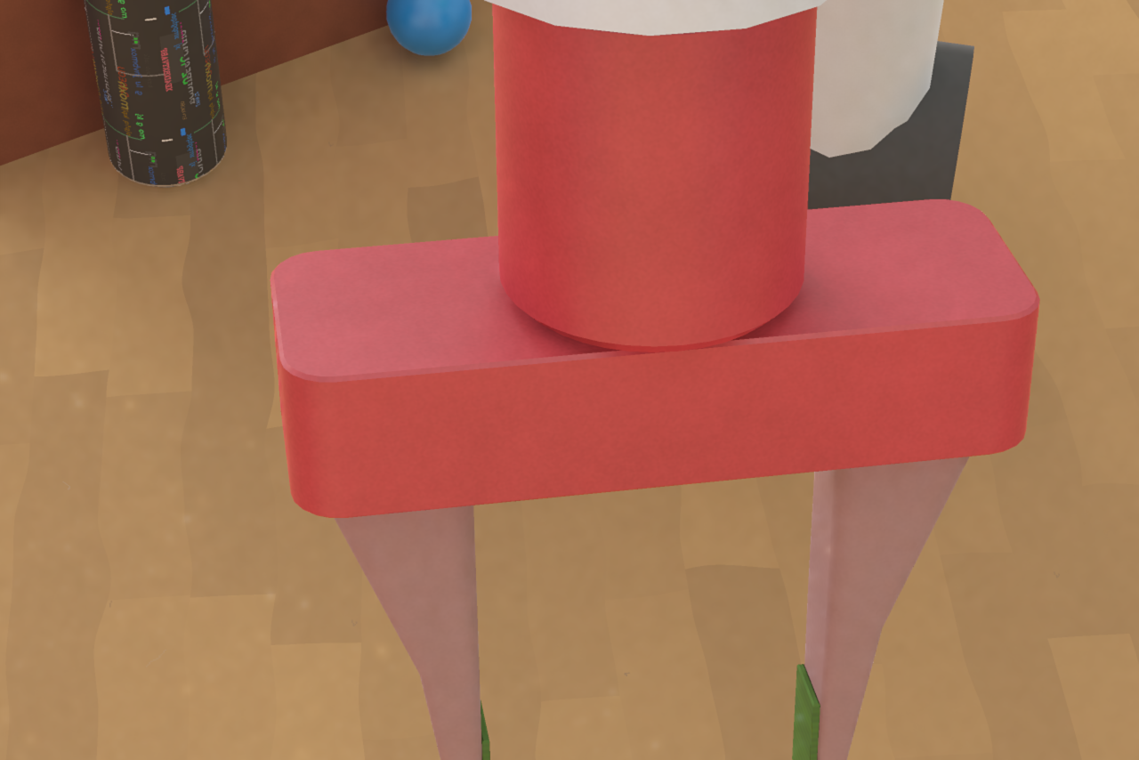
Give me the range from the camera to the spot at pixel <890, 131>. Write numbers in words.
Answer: Thirty-seven inches
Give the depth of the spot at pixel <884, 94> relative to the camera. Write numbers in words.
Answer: Thirty-six inches
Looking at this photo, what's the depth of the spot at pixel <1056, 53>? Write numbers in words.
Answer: Forty-six inches
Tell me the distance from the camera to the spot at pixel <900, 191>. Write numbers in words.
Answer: Thirty-seven inches
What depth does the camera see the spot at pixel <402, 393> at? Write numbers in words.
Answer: Seventeen inches
